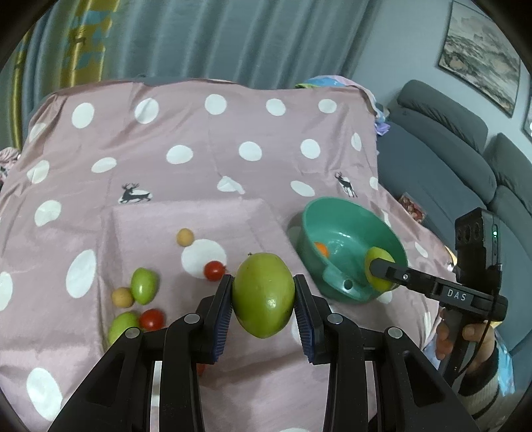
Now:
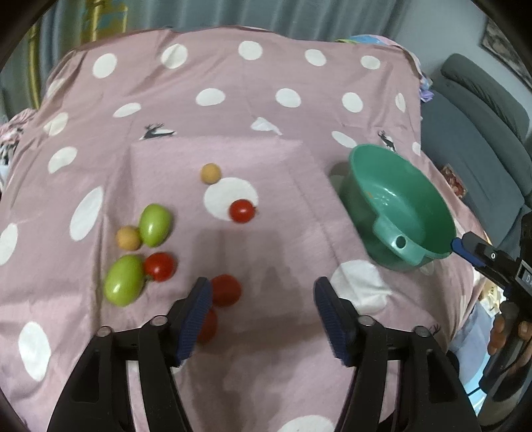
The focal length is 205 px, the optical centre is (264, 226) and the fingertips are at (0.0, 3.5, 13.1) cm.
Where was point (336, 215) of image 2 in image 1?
[293, 266]
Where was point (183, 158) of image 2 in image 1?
[161, 222]
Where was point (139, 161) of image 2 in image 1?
[123, 225]
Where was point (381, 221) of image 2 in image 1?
[329, 270]
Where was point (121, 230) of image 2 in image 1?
[116, 291]
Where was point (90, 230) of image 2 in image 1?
[89, 290]
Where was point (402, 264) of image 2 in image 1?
[354, 300]
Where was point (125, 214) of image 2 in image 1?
[115, 275]
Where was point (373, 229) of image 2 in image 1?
[323, 276]
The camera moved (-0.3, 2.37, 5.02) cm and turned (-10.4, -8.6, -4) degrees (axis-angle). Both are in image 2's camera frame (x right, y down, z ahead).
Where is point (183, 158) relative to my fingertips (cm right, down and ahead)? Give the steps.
Same point in image 1: (161, 222)
Lens distortion: too large to triangulate
Depth by eye ≈ 25.7 cm
Right of the camera ≈ -11.2 cm
Down from the camera ≈ -9.5 cm
Offset = (right, down, depth) − fingertips = (-11.2, -9.5, 25.7) − (0.0, 3.5, 13.1) = (-11.2, -13.0, 12.6) cm
Would closing now pinch that exact spot? no
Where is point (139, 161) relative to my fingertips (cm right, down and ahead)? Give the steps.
Same point in image 1: (123, 225)
Lens distortion: too large to triangulate
Depth by eye ≈ 23.2 cm
Right of the camera ≈ -16.9 cm
Down from the camera ≈ -8.9 cm
Offset = (right, down, depth) − fingertips = (-16.9, -8.9, 23.2) − (0.0, 3.5, 13.1) = (-16.9, -12.4, 10.1) cm
Would closing now pinch that exact spot? no
